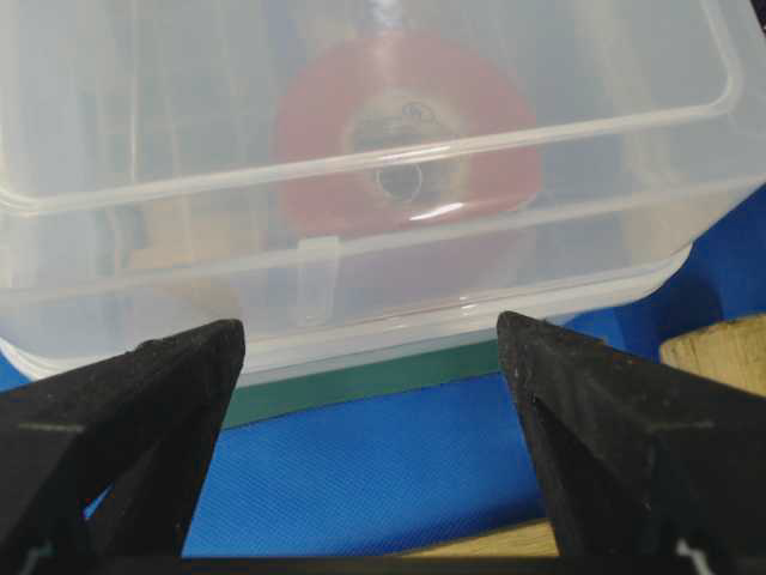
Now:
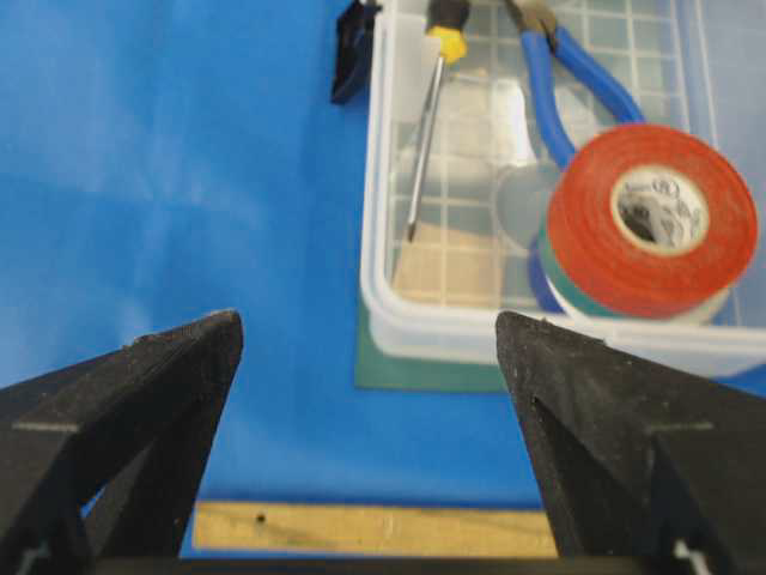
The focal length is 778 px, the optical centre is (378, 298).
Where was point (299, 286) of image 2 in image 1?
hidden
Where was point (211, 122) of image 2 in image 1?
out of view
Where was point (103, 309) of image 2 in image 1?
out of view
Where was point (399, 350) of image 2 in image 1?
hidden
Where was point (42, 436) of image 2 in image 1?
on the gripper
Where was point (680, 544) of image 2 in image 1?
on the gripper
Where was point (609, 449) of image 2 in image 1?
on the gripper
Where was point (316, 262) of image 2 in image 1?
hidden
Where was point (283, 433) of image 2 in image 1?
hidden
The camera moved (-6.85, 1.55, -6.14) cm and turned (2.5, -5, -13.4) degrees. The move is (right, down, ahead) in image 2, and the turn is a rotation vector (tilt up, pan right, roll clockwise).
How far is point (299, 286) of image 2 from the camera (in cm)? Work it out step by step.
In image 1: hidden, so can't triangulate
Depth: about 35.6 cm
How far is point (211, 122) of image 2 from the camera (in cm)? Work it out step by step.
In image 1: out of view, so can't triangulate
Depth: about 38.3 cm
